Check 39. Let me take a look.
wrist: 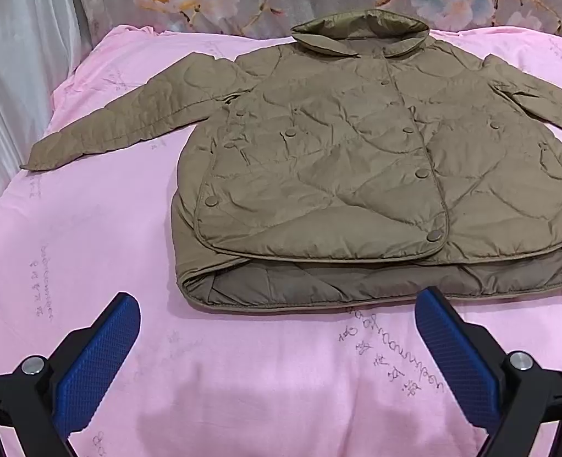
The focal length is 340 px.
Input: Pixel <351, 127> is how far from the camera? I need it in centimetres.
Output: around 39.5 centimetres
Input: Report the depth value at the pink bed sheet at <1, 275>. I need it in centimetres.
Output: around 31.6 centimetres
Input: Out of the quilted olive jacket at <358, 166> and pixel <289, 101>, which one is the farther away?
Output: pixel <289, 101>
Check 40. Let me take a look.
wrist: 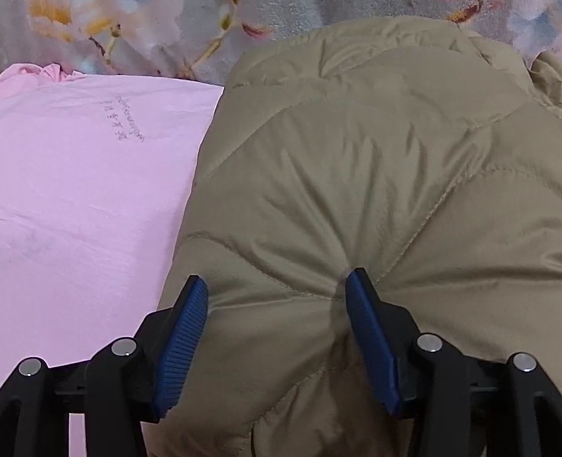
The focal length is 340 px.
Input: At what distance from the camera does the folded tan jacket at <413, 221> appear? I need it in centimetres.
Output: around 11.4 centimetres
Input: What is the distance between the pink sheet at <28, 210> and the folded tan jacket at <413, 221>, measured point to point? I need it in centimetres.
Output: around 28.1 centimetres
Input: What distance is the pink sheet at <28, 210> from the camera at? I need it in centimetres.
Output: around 22.7 centimetres
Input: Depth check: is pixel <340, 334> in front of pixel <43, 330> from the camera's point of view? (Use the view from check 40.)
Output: yes
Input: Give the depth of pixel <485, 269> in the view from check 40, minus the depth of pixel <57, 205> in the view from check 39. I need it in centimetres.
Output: -30.7 centimetres
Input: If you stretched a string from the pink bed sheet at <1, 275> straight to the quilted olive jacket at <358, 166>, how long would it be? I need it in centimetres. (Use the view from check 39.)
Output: around 45.1 centimetres
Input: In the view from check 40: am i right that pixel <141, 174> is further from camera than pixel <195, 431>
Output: yes
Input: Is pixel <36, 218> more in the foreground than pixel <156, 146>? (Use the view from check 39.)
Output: yes
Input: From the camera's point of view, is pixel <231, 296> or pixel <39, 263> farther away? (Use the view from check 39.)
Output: pixel <39, 263>
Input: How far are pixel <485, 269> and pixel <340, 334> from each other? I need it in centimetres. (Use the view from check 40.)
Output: around 5.2 centimetres
